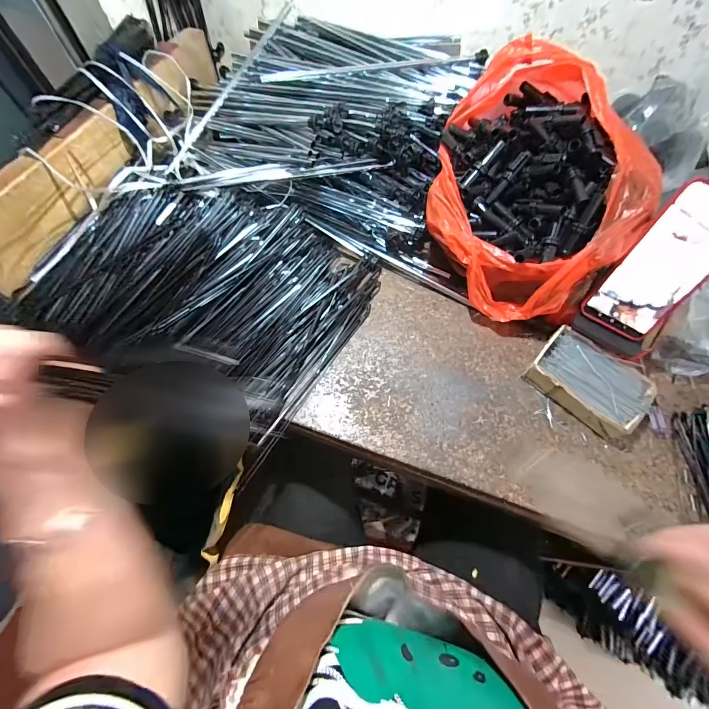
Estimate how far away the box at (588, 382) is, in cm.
42.0
